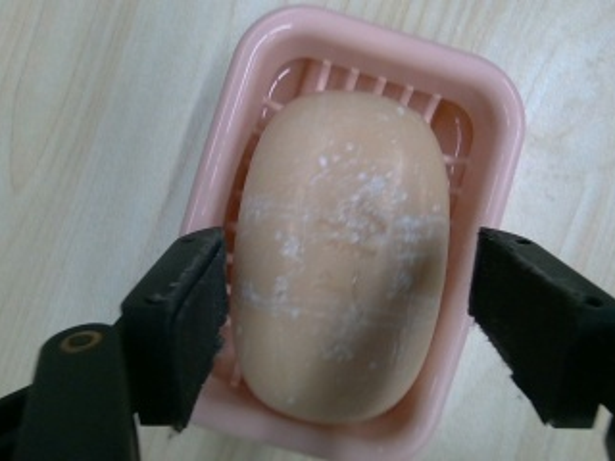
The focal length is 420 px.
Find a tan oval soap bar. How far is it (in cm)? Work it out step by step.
Location: (343, 244)
Opposite edges: (326, 420), (354, 93)
Apparent size = √((354 − 326)² + (420 − 93)²) = 328 px
Actual size ≈ 8.8 cm
Depth = focal length × actual size / apparent size = 420 × 8.8 / 328 = 11.3 cm
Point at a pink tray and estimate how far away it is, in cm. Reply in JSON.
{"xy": [308, 50], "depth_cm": 12.2}
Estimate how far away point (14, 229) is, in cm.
14.5
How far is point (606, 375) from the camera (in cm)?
6.8
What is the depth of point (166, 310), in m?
0.066
